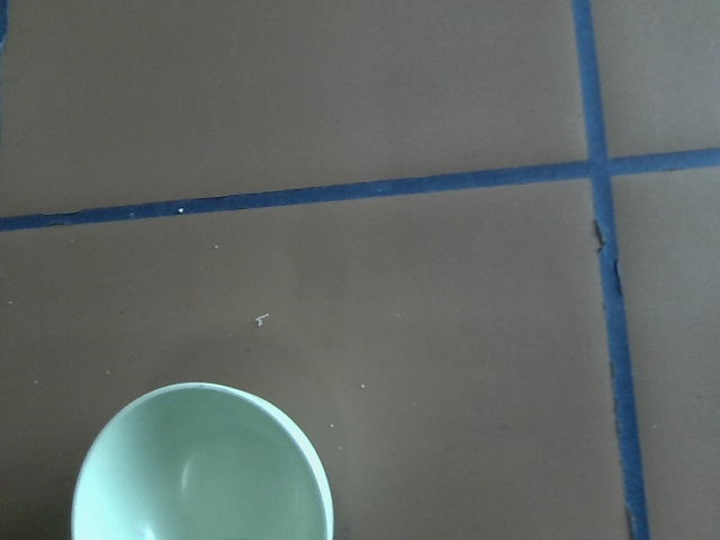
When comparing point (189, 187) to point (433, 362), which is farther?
point (189, 187)

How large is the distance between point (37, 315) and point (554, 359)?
1.073 feet

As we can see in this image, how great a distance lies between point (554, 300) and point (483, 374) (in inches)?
2.18

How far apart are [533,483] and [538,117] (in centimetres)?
20.1

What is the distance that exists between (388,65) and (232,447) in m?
0.25

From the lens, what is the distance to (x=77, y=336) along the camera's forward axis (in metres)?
0.34

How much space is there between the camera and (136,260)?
0.34m

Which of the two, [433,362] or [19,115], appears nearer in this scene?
[433,362]

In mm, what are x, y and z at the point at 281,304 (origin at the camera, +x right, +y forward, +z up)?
(-48, 314, -22)

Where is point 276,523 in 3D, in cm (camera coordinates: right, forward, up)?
(-4.8, 29.5, -14.5)

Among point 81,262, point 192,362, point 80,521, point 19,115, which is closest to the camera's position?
point 80,521

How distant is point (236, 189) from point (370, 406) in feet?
0.51

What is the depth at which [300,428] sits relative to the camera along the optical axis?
304 millimetres

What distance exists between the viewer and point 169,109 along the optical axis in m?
0.34

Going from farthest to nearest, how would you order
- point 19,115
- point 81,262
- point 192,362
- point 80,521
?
point 19,115
point 81,262
point 192,362
point 80,521

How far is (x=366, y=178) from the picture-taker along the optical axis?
0.31 m

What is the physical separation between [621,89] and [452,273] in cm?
13.8

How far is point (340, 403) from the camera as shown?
0.986ft

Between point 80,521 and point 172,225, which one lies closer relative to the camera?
point 80,521

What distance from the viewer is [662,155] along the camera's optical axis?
28.1 cm

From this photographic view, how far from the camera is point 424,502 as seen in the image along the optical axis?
28.5cm

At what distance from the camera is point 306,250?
31.5 cm

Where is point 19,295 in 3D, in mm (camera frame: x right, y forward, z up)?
(-231, 351, -18)
